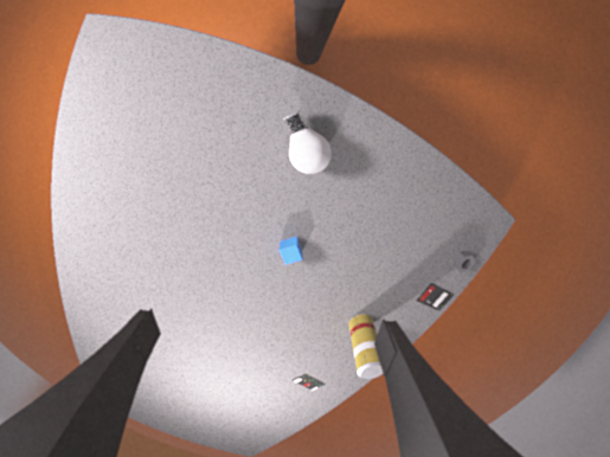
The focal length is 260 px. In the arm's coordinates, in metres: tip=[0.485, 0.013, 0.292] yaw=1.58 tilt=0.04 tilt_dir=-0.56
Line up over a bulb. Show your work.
Bulb: pixel (307, 147)
Spot straight below the gripper: (290, 158)
Offset right in the image ~ 0.021 m
Offset up in the image ~ 0.020 m
Image right, in the arm's axes = (cos(yaw), sin(yaw)) = (cos(1.58), sin(1.58)) = (-0.009, 1.000)
Image up, in the arm's axes = (-sin(yaw), cos(yaw)) = (-1.000, -0.009)
Move = offset right * image right + offset up * image up = 0.021 * (-0.009, 1.000) + 0.020 * (-1.000, -0.009) = (-0.020, 0.021) m
New position = tip + move = (0.485, 0.013) + (-0.020, 0.021) = (0.465, 0.034) m
Distance to move = sqrt((-0.020)**2 + 0.021**2) = 0.029 m
Lined up already (within 0.02 m)? 0.029 >= 0.02, so no
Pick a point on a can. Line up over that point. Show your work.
Can: pixel (365, 346)
Spot straight below the gripper: (290, 158)
Offset right in the image ~ 0.151 m
Offset up in the image ~ -0.312 m
Image right, in the arm's axes = (cos(yaw), sin(yaw)) = (cos(1.58), sin(1.58)) = (-0.009, 1.000)
Image up, in the arm's axes = (-sin(yaw), cos(yaw)) = (-1.000, -0.009)
Move = offset right * image right + offset up * image up = 0.151 * (-0.009, 1.000) + (-0.312) * (-1.000, -0.009) = (0.311, 0.154) m
New position = tip + move = (0.485, 0.013) + (0.311, 0.154) = (0.796, 0.167) m
Distance to move = sqrt(0.311**2 + 0.154**2) = 0.347 m
Lined up already (within 0.02 m)? 0.347 >= 0.02, so no
